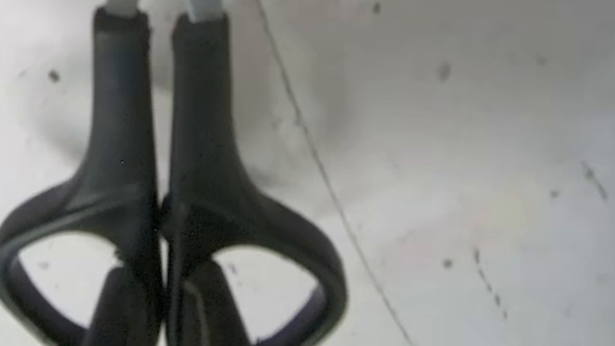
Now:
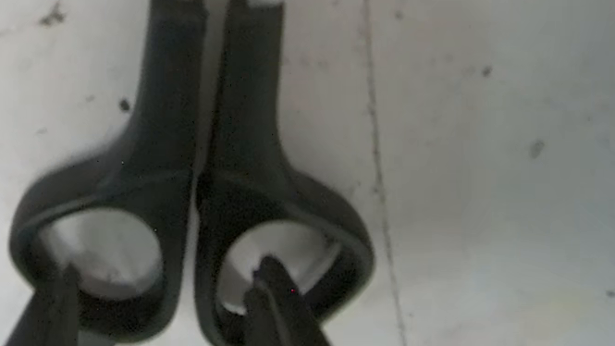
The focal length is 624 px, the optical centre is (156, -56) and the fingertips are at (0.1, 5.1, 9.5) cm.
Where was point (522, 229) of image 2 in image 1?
[449, 144]
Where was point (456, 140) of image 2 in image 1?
[362, 73]
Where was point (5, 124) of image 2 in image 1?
out of view
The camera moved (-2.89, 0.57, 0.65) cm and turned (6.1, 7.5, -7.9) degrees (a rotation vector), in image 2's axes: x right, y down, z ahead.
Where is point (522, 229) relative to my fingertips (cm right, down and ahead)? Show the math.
Match in image 1: (449, 144)
Lens distortion: small
Corrected for the turn = (449, 144) rotated by (-6.1, -7.5, 7.9) degrees = (331, 241)
Disparity in x = 331 - 522 = -191 px
Pixels from centre = 331 - 156 = 175 px
Depth = (focal length · move right - pixels from centre · move ahead) / disparity = (624 · (-2.89) - 175 · 0.65) / (-191) = (-1803.36 - 113.75) / (-191) = -1917.11 / (-191) = 10.0 cm
Right of the camera ≈ 5.9 cm
Down from the camera ≈ 4.3 cm
From the fingertips = (right, down, depth) - fingertips = (5.9, 4.3, 10.0) - (0.1, 5.1, 9.5) = (5.8, -0.8, 0.5) cm
Between the fingers? no
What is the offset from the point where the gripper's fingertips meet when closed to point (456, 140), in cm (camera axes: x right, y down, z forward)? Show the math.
Match in image 1: (362, 73)
Lens distortion: small
Corrected for the turn = (362, 73) rotated by (-6.1, -7.5, 7.9) degrees = (256, 160)
Disparity in x = 256 - 456 = -200 px
Pixels from centre = 256 - 156 = 100 px
Depth = (focal length · move right - pixels from centre · move ahead) / disparity = (624 · (-2.89) - 100 · 0.65) / (-200) = (-1803.36 - 65) / (-200) = -1868.36 / (-200) = 9.3 cm
Right of the camera ≈ 4.5 cm
Down from the camera ≈ 2.7 cm
From the fingertips = (right, down, depth) - fingertips = (4.5, 2.7, 9.3) - (0.1, 5.1, 9.5) = (4.4, -2.4, -0.2) cm
Between the fingers? no
